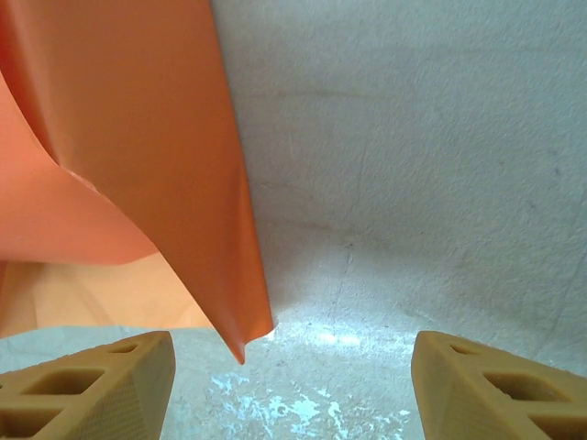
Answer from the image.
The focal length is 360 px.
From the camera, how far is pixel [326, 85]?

11.6 centimeters

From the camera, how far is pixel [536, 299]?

10.0 centimeters

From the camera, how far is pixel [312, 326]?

13.2 centimeters

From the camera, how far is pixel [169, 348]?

9.3 centimeters

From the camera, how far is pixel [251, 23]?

12.4 centimeters

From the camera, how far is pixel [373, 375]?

12.4 centimeters

